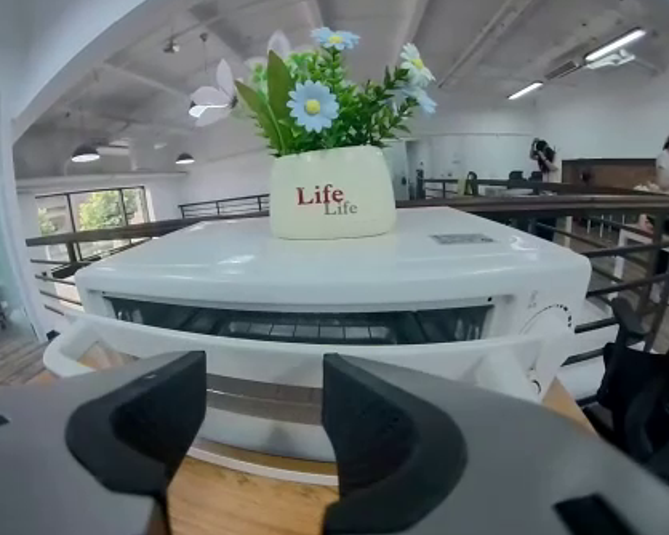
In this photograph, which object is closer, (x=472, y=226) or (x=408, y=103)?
(x=408, y=103)

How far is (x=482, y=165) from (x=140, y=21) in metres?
5.892

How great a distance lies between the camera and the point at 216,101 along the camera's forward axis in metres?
0.184

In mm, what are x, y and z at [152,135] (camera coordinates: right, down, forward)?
(-4146, -3081, 4039)

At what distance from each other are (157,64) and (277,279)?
461.7 cm

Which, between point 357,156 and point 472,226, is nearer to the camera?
point 357,156

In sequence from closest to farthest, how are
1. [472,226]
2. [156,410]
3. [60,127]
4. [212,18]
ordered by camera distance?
[156,410] < [472,226] < [212,18] < [60,127]

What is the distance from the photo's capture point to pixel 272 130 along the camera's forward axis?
0.192 m

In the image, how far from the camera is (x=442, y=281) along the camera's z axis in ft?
0.462

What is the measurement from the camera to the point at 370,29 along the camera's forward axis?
2896mm

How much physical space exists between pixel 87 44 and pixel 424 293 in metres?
2.117

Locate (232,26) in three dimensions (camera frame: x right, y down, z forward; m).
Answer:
(-1.223, -3.403, 2.188)

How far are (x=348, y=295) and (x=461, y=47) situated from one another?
5.502m

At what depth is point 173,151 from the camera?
14.165 feet

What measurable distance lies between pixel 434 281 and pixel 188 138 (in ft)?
19.982

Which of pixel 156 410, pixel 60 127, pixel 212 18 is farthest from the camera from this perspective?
pixel 60 127

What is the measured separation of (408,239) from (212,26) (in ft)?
13.329

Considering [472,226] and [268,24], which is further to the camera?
[268,24]

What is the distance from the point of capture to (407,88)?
0.584 feet

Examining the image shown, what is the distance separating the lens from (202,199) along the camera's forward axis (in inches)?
188.26

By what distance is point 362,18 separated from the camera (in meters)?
2.612

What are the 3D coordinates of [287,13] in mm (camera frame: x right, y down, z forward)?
(-420, -3528, 2262)

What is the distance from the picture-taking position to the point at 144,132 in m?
3.858
